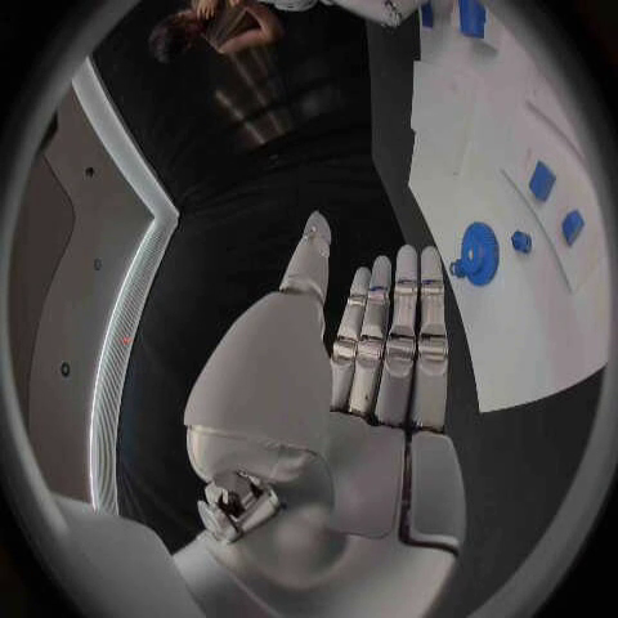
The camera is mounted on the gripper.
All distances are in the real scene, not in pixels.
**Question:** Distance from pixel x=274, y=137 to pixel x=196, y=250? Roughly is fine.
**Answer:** ~84 cm

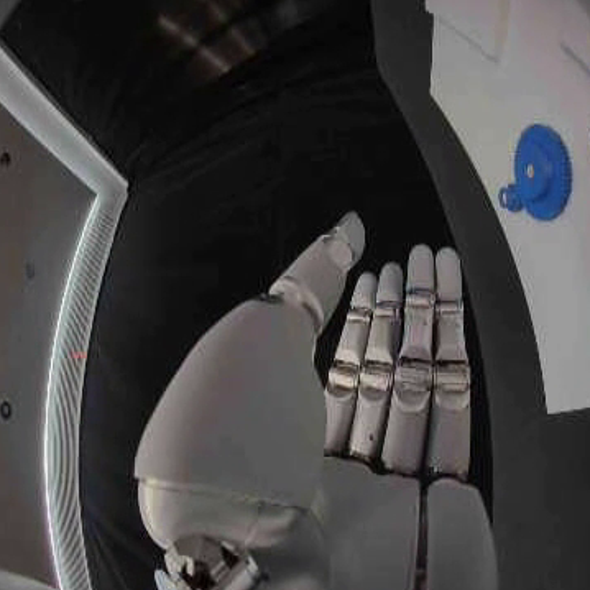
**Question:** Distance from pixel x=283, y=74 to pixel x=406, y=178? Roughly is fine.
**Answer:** ~77 cm

